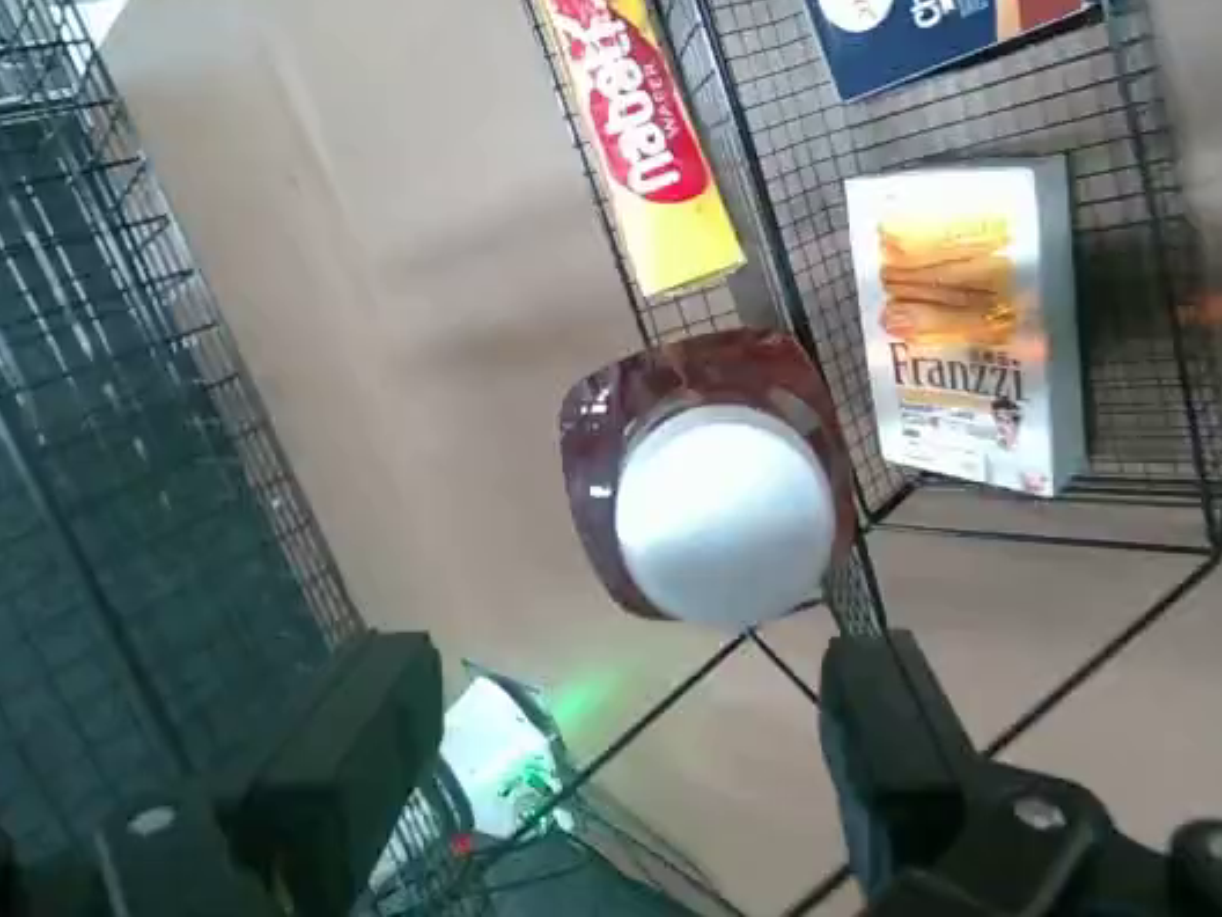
width (the white-and-orange packet at (966, 327)): 103 millimetres
lens-to-yellow-and-red packet at (612, 96) distance: 284 millimetres
the white-and-orange packet at (966, 327) major axis length: 161 millimetres
